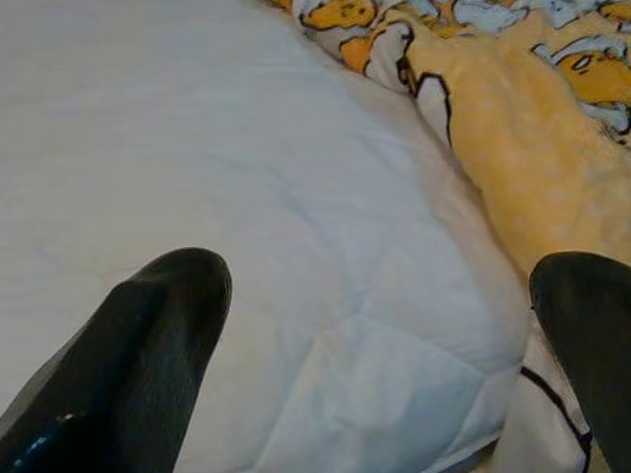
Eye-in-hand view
[request] Determine the additional camera distance of the point at (609, 203) over the point at (559, 284). Answer in m. Round it.
[reply] 0.23 meters.
[request] Is it the point at (47, 155) or the point at (202, 61) that's farther from the camera?
[reply] The point at (202, 61).
[request] What's the camera depth reading for the point at (434, 271)? Answer in m. Round it.
[reply] 0.35 meters.
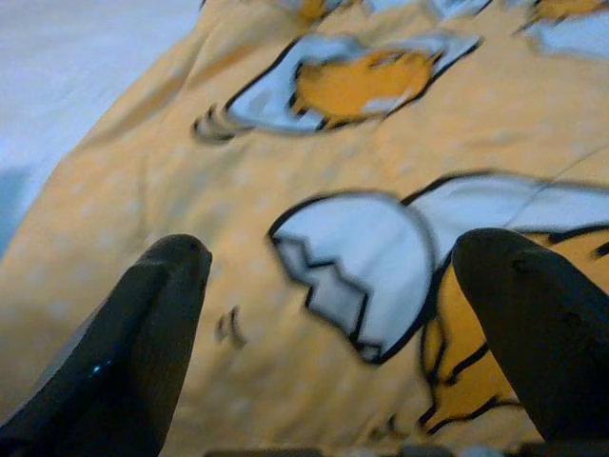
[request] Determine the additional camera distance of the point at (388, 103) over the point at (495, 195). Answer in m. Round it.
[reply] 0.08 meters.
[request] Is it the point at (30, 208) or the point at (201, 28) that's farther from the camera?
[reply] The point at (201, 28).
[request] What's the camera depth reading for the point at (325, 213)? Answer in m. Round it.
[reply] 0.26 meters.
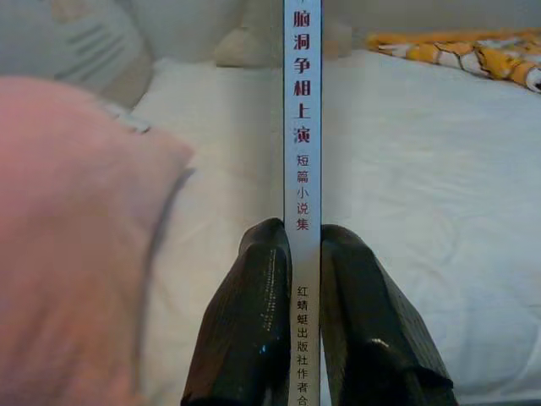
[request] Determine the additional camera distance of the point at (30, 173) over the point at (306, 324). Answer in m. Round it.
[reply] 0.14 meters.
[request] Is it the point at (525, 200) or the point at (317, 261) that's farther from the camera?
[reply] The point at (525, 200).
[request] What's the camera depth reading for the point at (152, 133)? Answer in m. Round it.
[reply] 0.42 meters.
